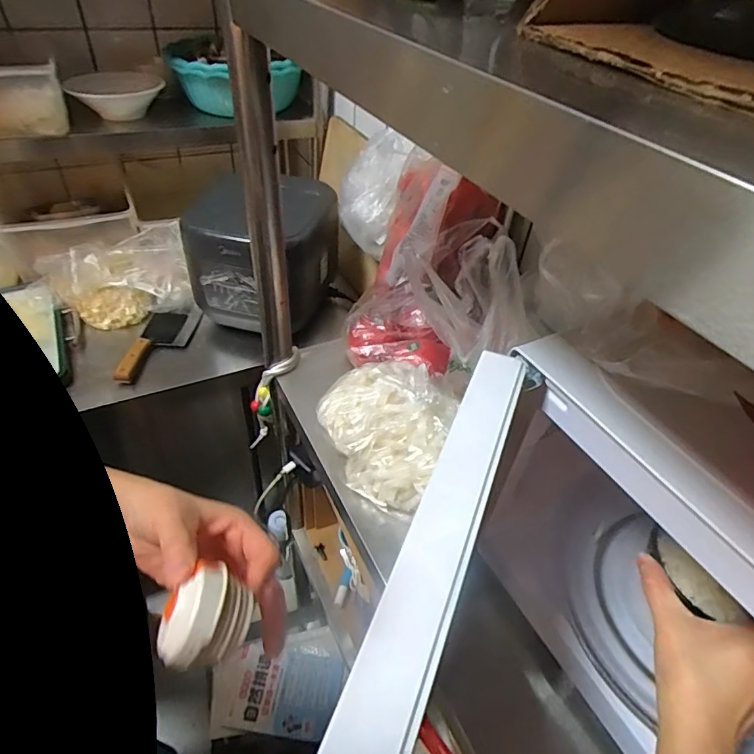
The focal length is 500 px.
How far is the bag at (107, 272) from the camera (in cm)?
104.0
